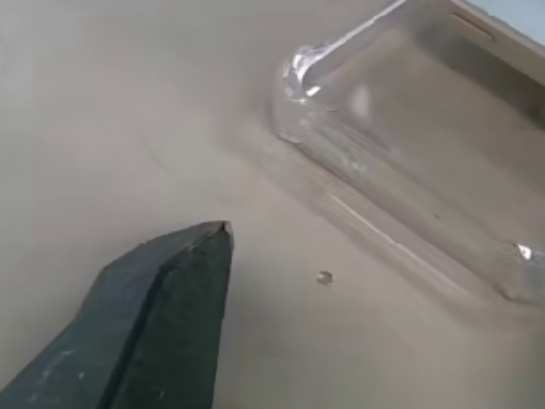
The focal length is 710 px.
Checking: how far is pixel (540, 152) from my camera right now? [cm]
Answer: Its depth is about 12 cm.
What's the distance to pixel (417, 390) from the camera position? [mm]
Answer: Close to 96 mm.
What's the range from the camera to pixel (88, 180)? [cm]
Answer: Roughly 12 cm.
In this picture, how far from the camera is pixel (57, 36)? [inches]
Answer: About 5 in from the camera.
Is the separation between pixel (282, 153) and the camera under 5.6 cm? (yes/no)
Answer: No.
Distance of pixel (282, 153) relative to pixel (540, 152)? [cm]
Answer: About 5 cm.
